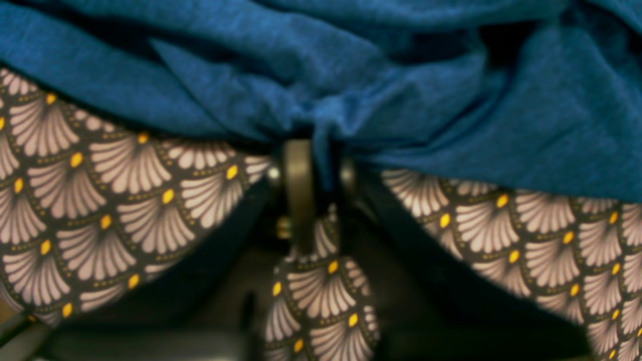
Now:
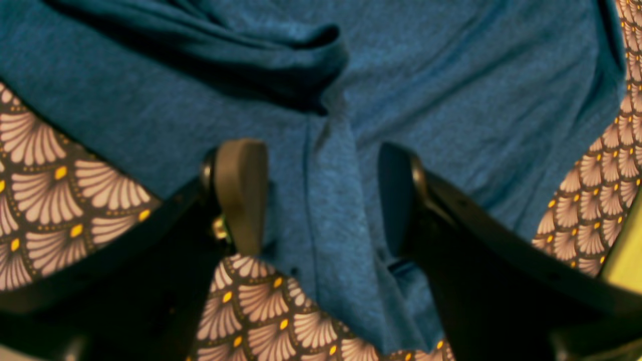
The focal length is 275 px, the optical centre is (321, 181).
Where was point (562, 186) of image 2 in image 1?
out of view
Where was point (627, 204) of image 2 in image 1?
out of view
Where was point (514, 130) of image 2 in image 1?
out of view
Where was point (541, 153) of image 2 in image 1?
out of view
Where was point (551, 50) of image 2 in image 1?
out of view
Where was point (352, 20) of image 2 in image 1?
out of view
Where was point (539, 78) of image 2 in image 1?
out of view
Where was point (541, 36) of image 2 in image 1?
out of view
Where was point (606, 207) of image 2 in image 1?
out of view
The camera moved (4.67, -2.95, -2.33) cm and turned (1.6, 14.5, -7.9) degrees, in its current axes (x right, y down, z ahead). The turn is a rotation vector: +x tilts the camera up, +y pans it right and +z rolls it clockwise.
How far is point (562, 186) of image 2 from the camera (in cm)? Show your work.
In image 1: out of view, so can't triangulate
Depth by eye ≈ 21.1 cm
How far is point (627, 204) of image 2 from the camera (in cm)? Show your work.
In image 1: out of view, so can't triangulate
Depth by eye ≈ 23.8 cm
